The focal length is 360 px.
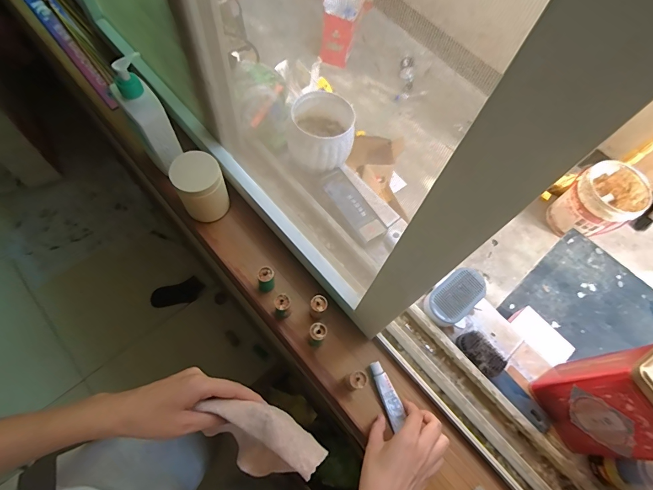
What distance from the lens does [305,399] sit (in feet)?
3.445

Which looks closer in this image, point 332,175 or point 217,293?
point 332,175

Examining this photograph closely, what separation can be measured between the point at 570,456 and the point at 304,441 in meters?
0.407

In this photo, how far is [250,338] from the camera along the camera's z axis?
1.360 meters

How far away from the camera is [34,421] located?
0.324 metres

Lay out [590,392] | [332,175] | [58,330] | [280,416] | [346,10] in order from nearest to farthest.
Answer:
[280,416], [590,392], [332,175], [58,330], [346,10]

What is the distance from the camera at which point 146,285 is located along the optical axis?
5.297 ft

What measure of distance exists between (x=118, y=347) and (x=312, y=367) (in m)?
1.403

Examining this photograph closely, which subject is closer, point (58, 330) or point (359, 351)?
point (359, 351)

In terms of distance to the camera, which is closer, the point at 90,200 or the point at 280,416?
the point at 280,416

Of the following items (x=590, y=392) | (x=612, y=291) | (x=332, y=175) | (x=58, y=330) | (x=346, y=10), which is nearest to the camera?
(x=590, y=392)

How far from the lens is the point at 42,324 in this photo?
5.139ft

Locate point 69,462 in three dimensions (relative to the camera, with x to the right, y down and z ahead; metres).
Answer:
(-0.333, 0.282, 0.464)

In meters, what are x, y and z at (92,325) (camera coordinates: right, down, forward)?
(-1.022, 0.350, 1.559)

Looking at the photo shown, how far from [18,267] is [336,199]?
1.615 metres

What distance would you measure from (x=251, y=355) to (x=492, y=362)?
40.37 inches

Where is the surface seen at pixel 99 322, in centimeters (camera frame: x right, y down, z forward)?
(-99.6, 33.9, 156.6)

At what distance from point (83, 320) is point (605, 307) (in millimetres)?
2061

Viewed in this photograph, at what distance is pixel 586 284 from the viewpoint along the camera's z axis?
4.232 ft

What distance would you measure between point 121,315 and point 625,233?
2.889 metres

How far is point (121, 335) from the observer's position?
157.1 centimetres

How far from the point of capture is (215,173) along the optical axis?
51.2cm

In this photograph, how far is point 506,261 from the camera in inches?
80.03
